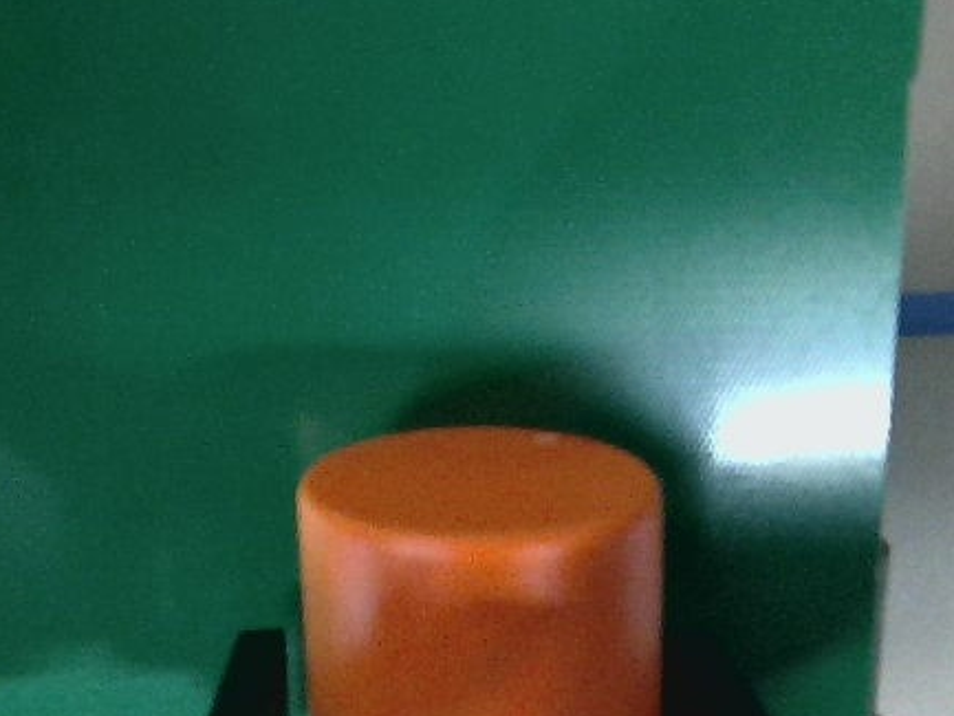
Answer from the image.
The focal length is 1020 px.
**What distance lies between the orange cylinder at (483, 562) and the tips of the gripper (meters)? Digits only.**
0.058

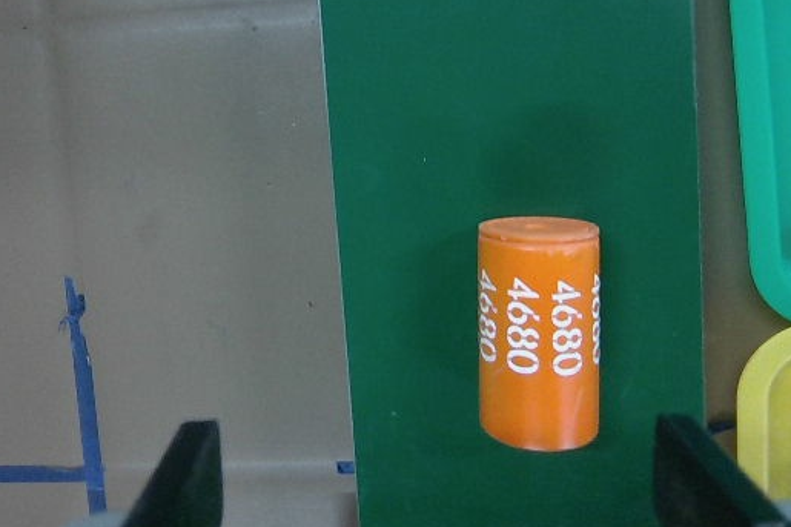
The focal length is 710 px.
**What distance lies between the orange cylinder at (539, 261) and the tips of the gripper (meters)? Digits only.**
0.100

